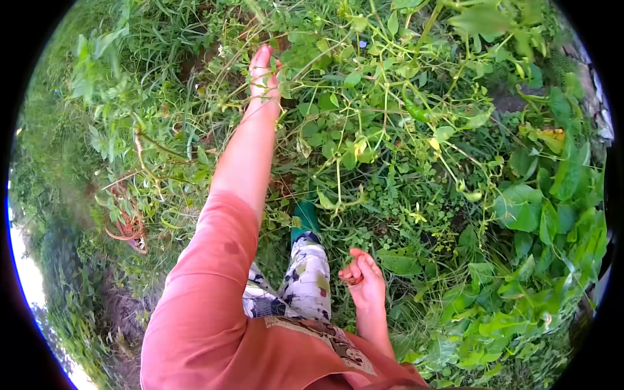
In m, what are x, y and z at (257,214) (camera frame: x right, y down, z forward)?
(-0.084, 0.031, 0.283)

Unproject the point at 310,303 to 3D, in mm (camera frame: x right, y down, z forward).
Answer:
(-12, 313, 505)

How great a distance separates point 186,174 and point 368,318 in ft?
1.387

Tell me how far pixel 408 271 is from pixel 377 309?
1.077 feet

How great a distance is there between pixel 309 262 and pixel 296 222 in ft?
0.452

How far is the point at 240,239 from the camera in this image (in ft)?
0.697

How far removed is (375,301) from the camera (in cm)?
32.7

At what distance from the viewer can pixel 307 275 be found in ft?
1.880

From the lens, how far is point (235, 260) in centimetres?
18.7

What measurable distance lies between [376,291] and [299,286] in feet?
0.956

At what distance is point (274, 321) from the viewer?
20.0 cm

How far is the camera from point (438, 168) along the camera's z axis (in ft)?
2.067

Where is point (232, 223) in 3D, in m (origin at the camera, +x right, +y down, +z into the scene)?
(-0.096, 0.035, 0.218)

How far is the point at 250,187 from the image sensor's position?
284 mm

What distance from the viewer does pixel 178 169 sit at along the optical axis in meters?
0.271

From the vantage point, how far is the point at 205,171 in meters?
0.264
